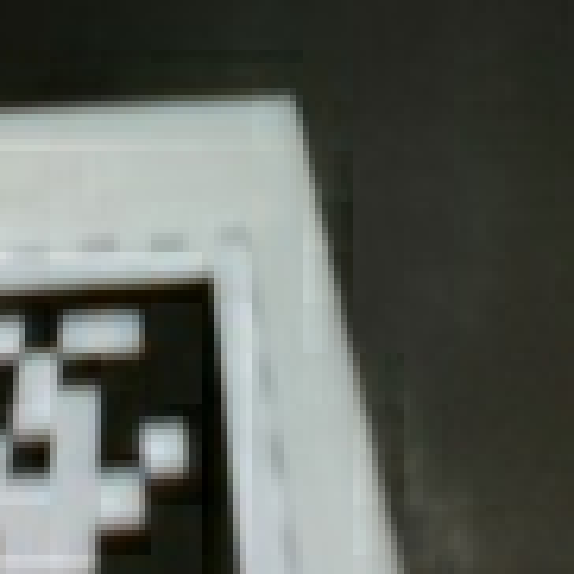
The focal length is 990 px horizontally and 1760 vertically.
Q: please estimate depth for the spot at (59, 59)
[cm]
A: 13.7
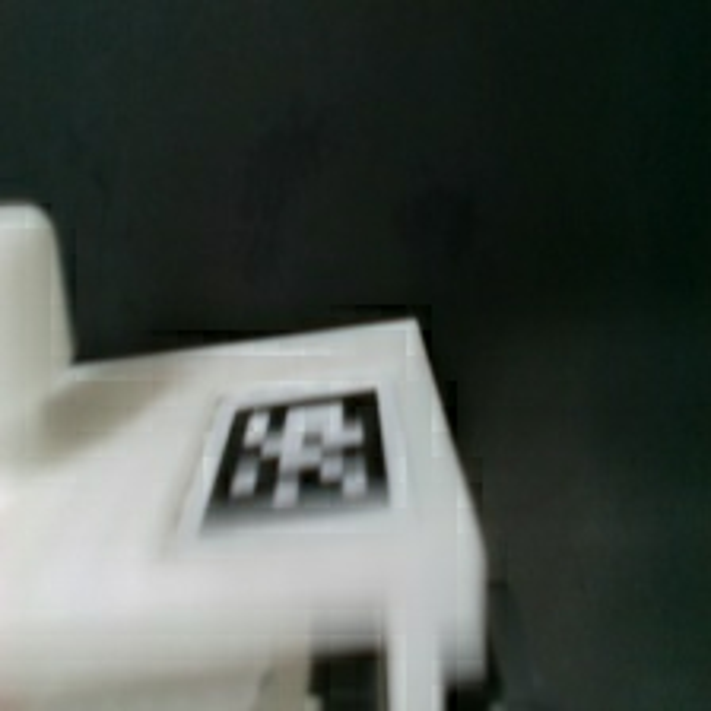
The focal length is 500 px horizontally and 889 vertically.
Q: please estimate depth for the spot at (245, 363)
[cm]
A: 8.9
